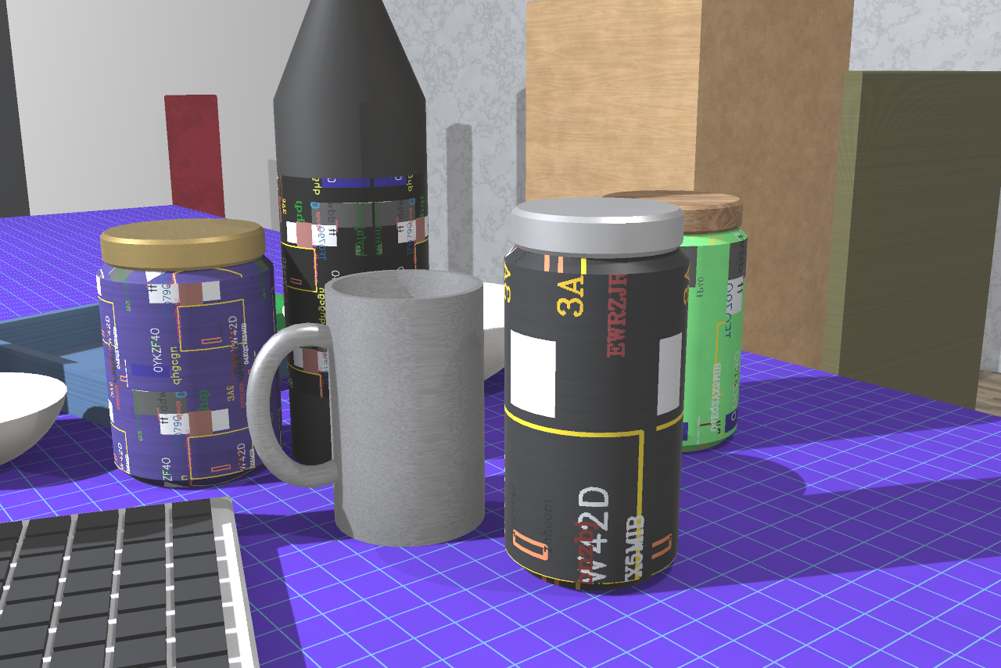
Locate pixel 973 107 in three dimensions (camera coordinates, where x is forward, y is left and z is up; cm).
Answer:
(198.0, -91.0, 43.6)

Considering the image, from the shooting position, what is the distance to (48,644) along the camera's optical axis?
0.342 metres

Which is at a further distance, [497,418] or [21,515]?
[497,418]

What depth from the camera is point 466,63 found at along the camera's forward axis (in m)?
4.039

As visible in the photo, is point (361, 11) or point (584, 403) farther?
point (361, 11)

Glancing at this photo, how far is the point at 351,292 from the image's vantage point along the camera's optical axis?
0.471 meters

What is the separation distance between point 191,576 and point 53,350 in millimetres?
430

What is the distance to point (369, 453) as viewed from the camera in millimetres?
437

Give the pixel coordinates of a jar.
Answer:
(185, 346)

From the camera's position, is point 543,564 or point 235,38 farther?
point 235,38

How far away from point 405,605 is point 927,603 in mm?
201

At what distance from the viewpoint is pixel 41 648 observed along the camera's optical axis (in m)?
0.335

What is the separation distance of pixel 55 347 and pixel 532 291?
1.641 ft

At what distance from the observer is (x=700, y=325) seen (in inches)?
21.01

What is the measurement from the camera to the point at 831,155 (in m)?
2.286

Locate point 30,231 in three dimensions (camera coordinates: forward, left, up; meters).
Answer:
(1.355, 0.620, 0.134)

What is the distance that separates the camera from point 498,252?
162.84 inches

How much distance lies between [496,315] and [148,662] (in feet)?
1.434
